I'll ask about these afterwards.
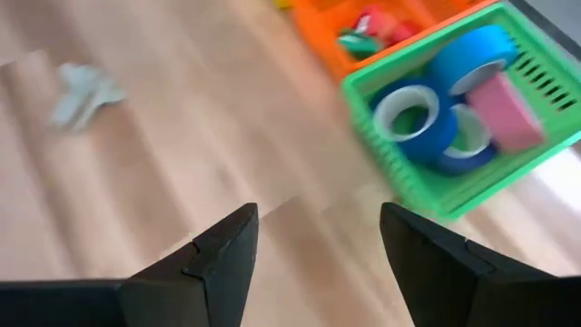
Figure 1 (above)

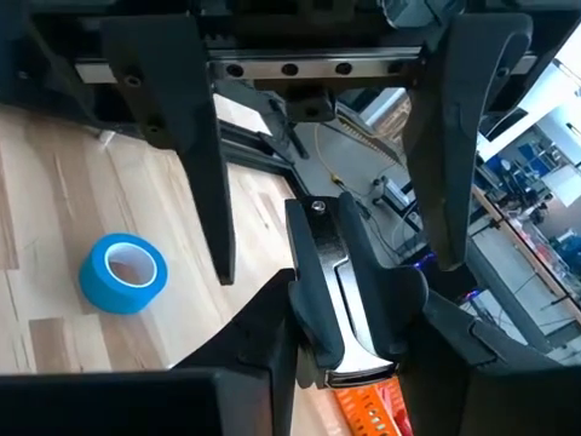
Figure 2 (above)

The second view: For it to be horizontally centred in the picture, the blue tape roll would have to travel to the right.
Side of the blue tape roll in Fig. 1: right.
